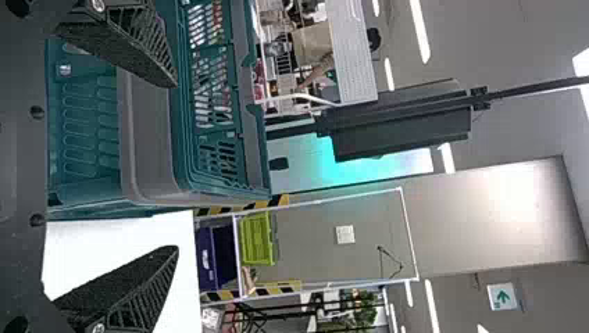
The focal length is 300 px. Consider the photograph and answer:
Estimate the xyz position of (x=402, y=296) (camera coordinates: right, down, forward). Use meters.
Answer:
(1.484, 1.890, 4.319)

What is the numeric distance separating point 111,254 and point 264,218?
1.488 meters

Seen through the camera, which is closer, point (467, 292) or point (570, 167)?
point (570, 167)

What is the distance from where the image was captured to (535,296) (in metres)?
2.484

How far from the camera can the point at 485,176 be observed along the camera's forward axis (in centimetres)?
211.2

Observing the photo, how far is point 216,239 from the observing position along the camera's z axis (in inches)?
80.53

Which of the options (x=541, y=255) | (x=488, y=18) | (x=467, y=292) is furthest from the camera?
(x=467, y=292)

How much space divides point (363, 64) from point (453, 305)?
3.257 m

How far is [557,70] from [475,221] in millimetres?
1171

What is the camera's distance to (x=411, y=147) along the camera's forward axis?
1602 mm

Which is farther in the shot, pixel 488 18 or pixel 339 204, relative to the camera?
pixel 488 18

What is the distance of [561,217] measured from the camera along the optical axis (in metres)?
1.999

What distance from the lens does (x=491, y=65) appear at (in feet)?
9.114

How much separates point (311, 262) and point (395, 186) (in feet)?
2.707

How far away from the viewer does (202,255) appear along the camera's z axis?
1753 mm

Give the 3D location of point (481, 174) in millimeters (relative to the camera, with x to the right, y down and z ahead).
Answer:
(1289, 63, 2119)

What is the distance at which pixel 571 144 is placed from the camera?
1982 millimetres
